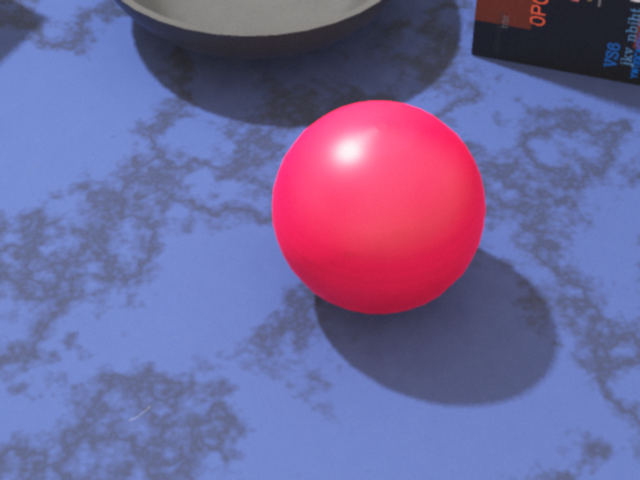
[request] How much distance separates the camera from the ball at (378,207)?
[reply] Approximately 0.409 m.
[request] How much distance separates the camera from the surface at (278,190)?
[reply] Approximately 0.431 m.
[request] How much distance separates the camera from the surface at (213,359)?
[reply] Approximately 0.442 m.
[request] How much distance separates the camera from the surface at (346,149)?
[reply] Approximately 0.416 m.
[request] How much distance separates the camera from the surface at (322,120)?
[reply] Approximately 0.433 m.
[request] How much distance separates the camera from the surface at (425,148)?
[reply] Approximately 0.417 m.
